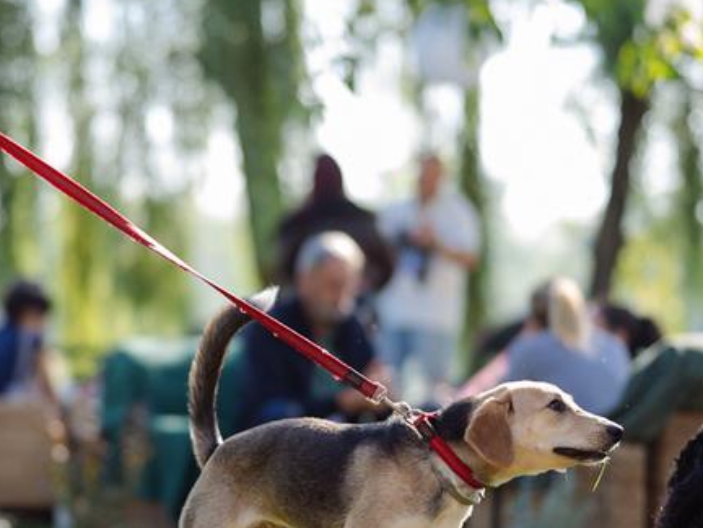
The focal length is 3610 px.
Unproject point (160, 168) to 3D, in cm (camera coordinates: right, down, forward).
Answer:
(-159, -79, 3011)

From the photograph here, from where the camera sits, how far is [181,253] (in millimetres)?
29962

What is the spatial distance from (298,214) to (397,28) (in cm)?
596

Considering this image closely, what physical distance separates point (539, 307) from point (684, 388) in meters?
2.71

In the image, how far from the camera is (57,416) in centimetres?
2500

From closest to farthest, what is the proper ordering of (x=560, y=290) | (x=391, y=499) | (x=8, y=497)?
(x=391, y=499) < (x=560, y=290) < (x=8, y=497)

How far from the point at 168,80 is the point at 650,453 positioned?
1295 centimetres

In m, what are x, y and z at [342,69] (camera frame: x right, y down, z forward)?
(-0.04, -0.93, 17.38)

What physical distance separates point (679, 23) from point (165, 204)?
10949mm

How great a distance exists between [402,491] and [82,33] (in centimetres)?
2057

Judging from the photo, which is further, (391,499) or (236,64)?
(236,64)

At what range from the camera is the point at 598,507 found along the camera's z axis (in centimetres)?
1755

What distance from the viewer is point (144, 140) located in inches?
1182

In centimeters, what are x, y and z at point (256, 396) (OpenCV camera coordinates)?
(-49, 69, 1872)

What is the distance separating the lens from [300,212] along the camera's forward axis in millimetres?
23226

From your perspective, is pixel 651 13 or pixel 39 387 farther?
pixel 39 387

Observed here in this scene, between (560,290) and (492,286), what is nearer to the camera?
(560,290)

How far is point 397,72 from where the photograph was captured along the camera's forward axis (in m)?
29.8

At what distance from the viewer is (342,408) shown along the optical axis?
18.8 metres

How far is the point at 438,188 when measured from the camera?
25905 mm

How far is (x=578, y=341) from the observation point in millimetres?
18600

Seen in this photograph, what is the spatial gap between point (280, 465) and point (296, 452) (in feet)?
0.19

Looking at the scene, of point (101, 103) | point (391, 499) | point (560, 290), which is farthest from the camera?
point (101, 103)
